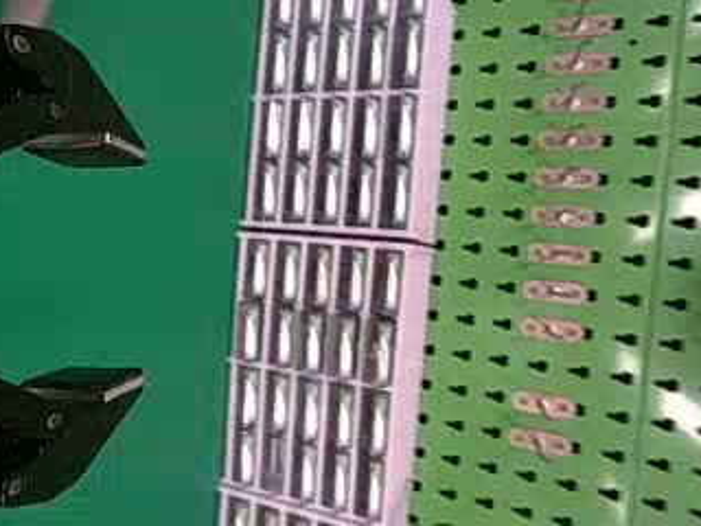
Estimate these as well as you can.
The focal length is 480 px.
Along the viewing direction, how far away is the point at column 493, row 176 (m)?

Around 0.651 meters.

Say whether the point at column 404, row 229 is located less than 1 meter from the camera that shot this. Yes or no?

Yes.

What's the distance to the point at column 518, row 128 from the camera position (m)?

Around 0.641 meters.

For this image, determine the depth of the point at column 303, row 441. (Unit: m)

Around 0.573 meters.

